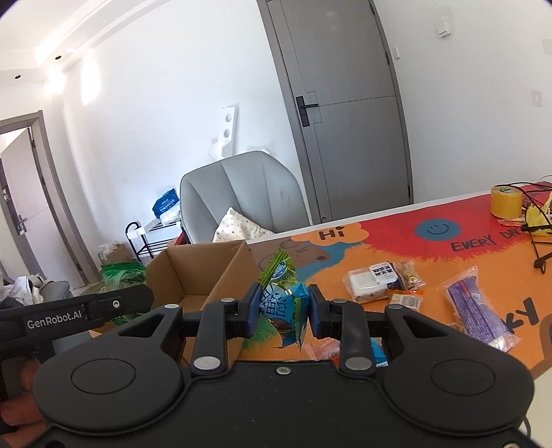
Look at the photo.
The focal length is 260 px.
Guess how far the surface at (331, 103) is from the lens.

1.70 metres

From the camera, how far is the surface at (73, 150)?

1.91 metres

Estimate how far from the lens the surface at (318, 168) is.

1.91 metres

